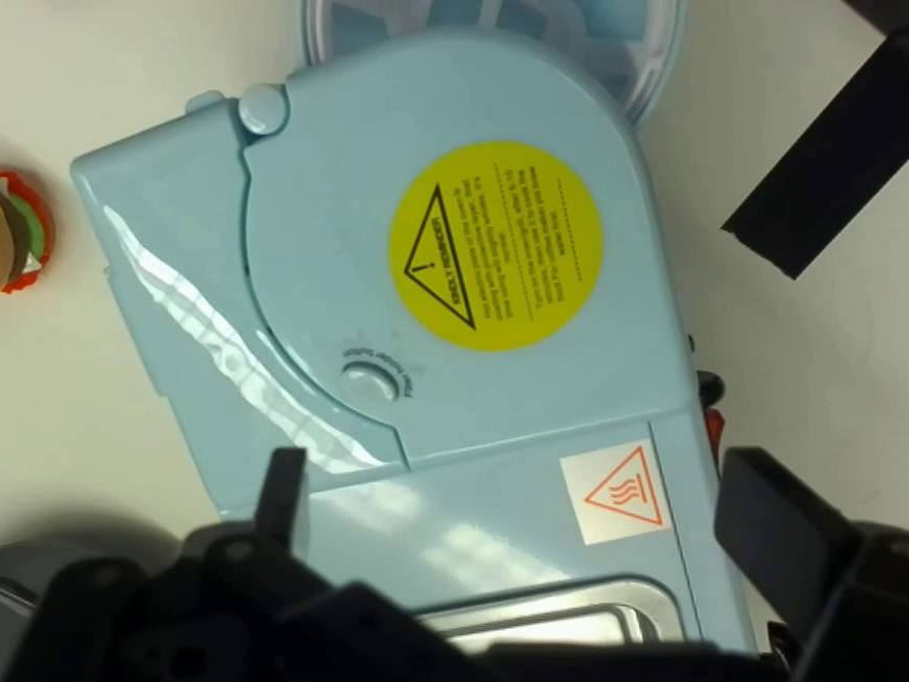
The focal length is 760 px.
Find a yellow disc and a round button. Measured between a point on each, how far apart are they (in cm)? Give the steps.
Yellow disc: pixel (495, 226), depth: about 23.6 cm
Round button: pixel (370, 382), depth: about 25.8 cm
Difference in the image plane: about 6.2 cm
Depth difference = 25.8 - 23.6 = 2.2 cm
Total distance = sqrt(difference in the image plane^2 + depth difference^2) = sqrt(6.2^2 + 2.2^2) = 6.6 cm
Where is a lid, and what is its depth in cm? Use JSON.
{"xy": [614, 34], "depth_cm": 23.6}
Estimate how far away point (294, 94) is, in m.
0.232
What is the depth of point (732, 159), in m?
0.409
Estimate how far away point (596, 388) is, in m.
0.249
